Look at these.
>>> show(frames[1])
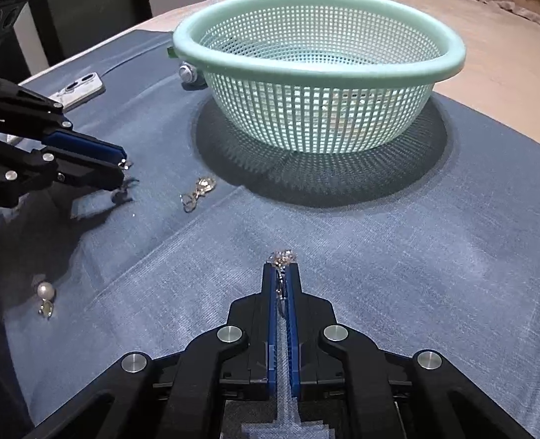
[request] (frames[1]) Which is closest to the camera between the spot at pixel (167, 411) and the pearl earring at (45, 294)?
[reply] the spot at pixel (167, 411)
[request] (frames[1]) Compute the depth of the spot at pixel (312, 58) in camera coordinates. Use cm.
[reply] approx. 27.8 cm
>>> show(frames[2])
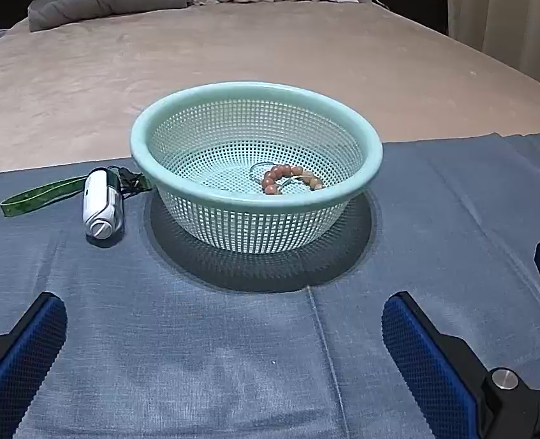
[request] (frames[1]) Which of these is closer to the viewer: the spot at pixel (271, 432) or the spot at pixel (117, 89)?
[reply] the spot at pixel (271, 432)
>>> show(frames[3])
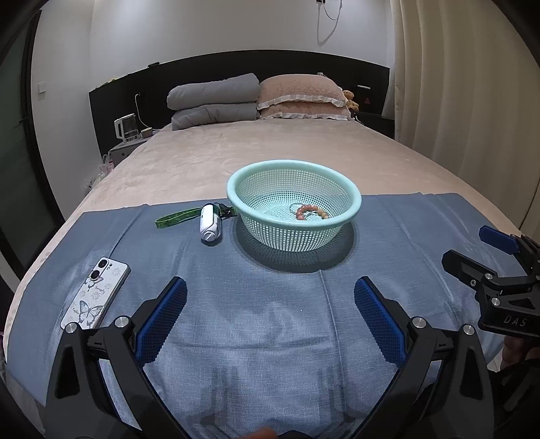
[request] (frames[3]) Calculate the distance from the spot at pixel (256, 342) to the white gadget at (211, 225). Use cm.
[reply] approx. 19.2 cm
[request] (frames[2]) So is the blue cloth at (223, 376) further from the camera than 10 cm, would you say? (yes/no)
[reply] yes
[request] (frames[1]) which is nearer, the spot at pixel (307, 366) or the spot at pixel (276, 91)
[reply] the spot at pixel (307, 366)
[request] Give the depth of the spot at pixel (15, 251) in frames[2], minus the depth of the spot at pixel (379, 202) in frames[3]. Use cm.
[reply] -11.3 cm
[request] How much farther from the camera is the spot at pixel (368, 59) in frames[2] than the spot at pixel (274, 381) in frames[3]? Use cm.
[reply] 56.4 cm
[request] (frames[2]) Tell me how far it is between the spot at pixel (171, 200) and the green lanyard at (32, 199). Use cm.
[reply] approx. 17.2 cm
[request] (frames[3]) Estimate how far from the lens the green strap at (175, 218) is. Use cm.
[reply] approx. 36.6 cm
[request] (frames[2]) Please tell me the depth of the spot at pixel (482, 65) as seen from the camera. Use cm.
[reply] approx. 77.9 cm
